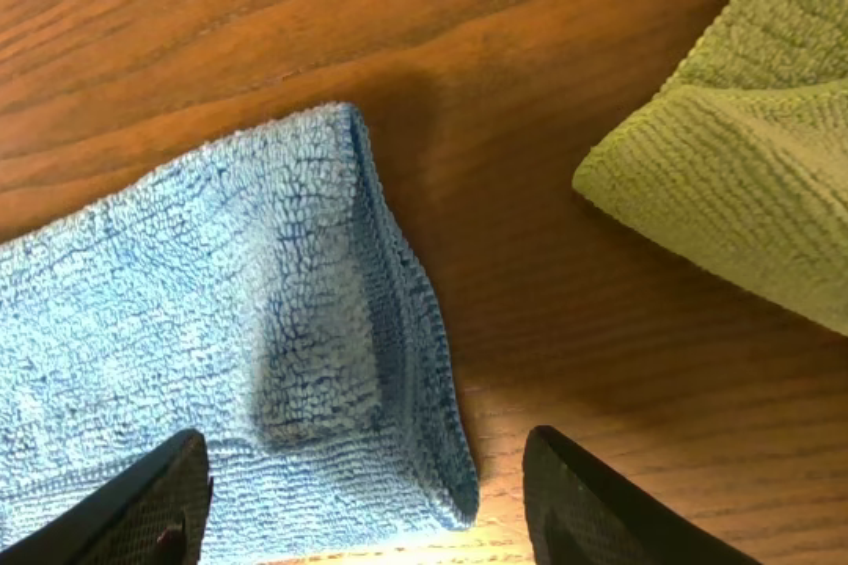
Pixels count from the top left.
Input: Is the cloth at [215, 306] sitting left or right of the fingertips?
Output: Left, no doubt.
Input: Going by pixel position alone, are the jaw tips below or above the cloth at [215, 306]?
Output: The jaw tips appear below the cloth at [215, 306] in the frame.
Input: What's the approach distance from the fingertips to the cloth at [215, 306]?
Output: The cloth at [215, 306]: 5.1 cm.
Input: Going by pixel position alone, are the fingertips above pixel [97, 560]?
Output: Yes.
